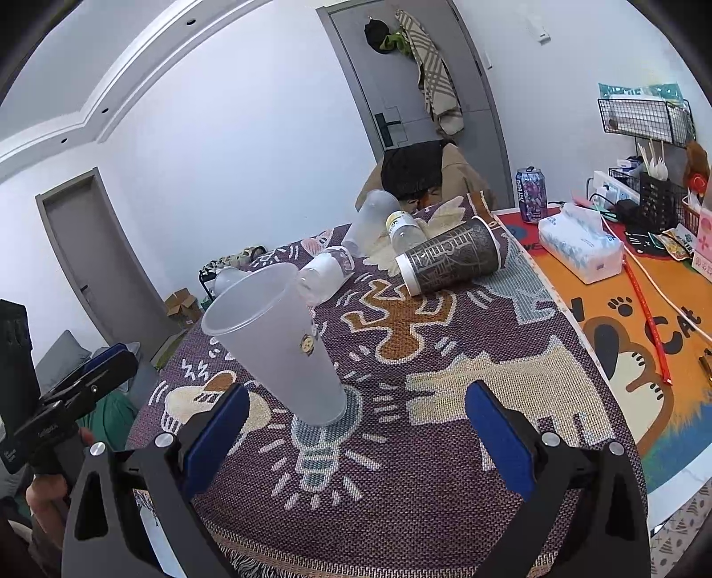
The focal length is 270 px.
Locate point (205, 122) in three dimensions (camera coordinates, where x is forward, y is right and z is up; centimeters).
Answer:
(151.9, -116.2, 140.4)

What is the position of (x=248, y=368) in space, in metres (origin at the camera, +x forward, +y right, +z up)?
(0.200, -0.084, -0.050)

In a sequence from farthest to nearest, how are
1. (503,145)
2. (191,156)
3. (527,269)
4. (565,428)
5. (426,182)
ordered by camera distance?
(191,156)
(503,145)
(426,182)
(527,269)
(565,428)

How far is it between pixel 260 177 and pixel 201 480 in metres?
2.092

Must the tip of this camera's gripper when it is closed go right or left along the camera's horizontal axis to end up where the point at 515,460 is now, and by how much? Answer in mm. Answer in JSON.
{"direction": "right", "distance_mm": 49}

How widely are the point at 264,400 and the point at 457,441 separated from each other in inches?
9.08

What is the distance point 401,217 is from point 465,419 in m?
0.413

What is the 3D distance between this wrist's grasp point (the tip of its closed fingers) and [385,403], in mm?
150

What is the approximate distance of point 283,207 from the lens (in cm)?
190.9

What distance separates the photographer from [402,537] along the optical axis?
0.146 metres

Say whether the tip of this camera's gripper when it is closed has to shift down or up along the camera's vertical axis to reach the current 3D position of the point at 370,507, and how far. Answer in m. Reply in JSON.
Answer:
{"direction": "down", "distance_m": 0.125}

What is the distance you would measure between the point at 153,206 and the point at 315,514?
281.6 cm

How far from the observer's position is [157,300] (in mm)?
2380

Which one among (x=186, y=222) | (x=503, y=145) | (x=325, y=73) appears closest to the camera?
(x=325, y=73)

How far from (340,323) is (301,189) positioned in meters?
1.695

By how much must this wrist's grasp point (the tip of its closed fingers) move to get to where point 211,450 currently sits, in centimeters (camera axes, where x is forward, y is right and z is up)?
(-5.5, -5.0, -1.3)

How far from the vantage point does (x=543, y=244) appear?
1.257 ft

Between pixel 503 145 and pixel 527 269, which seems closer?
pixel 527 269

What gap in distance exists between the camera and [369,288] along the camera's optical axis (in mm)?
458

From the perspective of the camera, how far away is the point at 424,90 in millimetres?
1257

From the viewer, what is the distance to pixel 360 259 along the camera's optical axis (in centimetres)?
57.0

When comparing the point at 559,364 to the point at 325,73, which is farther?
the point at 325,73

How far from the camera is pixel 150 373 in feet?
4.269

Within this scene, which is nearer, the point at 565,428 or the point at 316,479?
the point at 565,428

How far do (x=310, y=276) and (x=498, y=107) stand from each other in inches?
70.02

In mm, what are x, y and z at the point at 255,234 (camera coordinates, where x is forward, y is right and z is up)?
(2061, -817, 566)

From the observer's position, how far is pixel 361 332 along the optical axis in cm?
36.1
